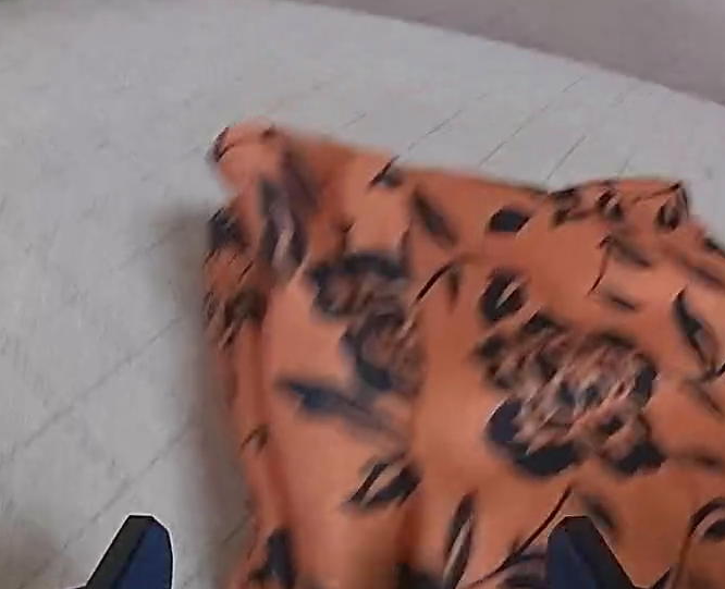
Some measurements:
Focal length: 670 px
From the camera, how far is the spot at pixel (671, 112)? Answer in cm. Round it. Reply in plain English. The spot at pixel (671, 112) sits 53 cm from the camera.
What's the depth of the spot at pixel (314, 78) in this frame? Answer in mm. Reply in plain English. The distance between the lens and the spot at pixel (314, 78) is 422 mm.
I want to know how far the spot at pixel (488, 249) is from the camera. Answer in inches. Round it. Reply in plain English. From the lens, the spot at pixel (488, 249) is about 9 in away.
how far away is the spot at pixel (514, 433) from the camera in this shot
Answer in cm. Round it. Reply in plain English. In this image, the depth of the spot at pixel (514, 433) is roughly 18 cm.
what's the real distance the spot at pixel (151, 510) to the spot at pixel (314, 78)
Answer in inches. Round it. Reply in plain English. From the spot at pixel (151, 510) to the spot at pixel (314, 78) it is 12 in.
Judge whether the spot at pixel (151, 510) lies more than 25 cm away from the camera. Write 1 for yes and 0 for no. 0
